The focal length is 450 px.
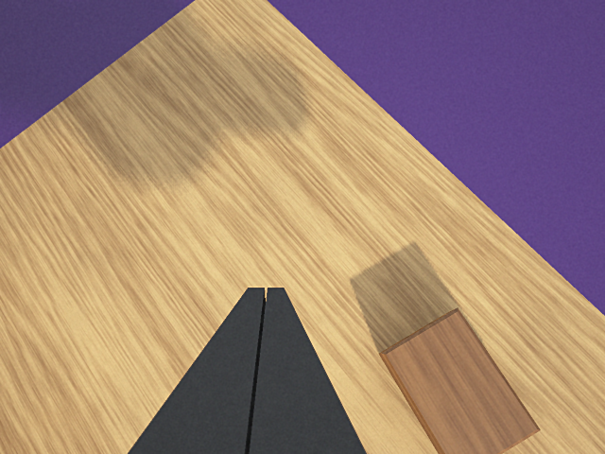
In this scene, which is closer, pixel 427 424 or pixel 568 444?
pixel 427 424

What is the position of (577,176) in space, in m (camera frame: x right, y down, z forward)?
(0.150, -0.028, 0.244)

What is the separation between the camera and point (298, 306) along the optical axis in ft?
0.80

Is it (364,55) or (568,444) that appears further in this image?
(364,55)

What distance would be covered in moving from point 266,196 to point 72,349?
0.456ft

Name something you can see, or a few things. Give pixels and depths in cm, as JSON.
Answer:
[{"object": "block", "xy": [458, 389], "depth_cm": 19.1}]

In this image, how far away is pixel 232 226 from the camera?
0.26 meters

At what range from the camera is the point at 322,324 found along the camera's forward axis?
238 mm

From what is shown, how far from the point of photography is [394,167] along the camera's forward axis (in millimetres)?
258

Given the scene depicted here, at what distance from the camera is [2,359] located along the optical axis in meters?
0.26

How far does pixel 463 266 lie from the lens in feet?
0.78

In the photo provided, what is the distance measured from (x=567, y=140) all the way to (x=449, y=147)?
0.06 metres

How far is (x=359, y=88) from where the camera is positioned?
0.27m

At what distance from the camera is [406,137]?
0.26m

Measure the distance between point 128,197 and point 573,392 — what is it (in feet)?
0.86

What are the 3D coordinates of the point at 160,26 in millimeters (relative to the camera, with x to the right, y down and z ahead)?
(-97, -137, 306)

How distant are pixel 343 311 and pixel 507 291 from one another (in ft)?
0.28

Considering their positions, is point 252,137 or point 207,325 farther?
point 252,137
